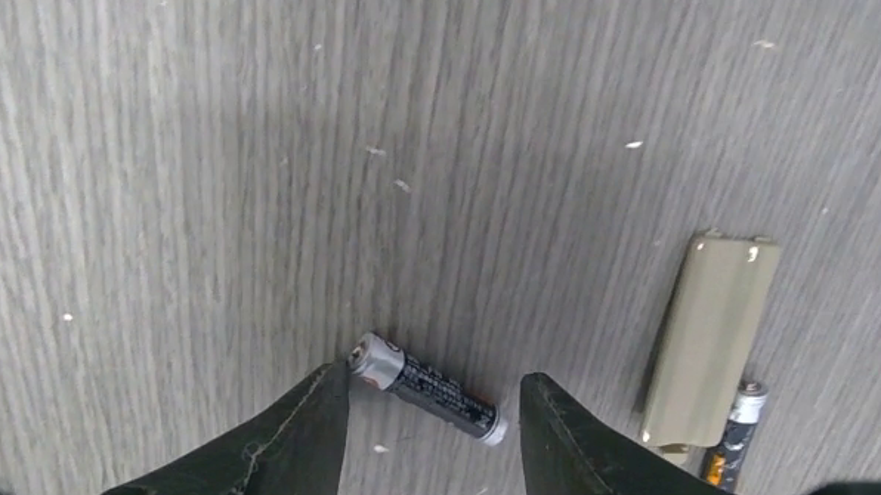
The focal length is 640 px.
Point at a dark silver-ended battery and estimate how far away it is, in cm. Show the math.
Pixel: (427, 387)
Edge pixels: (355, 349), (505, 432)
Size in pixels = √((505 − 355)² + (432 − 349)²) = 171 px
Physical size ≈ 4.2 cm
Depth = focal length × physical size ÷ size in pixels = 640 × 4.2 ÷ 171 = 15.7 cm
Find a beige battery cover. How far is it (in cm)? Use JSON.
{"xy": [708, 342], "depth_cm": 15.7}
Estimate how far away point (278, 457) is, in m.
0.089
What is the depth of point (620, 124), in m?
0.133
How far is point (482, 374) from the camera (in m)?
0.158
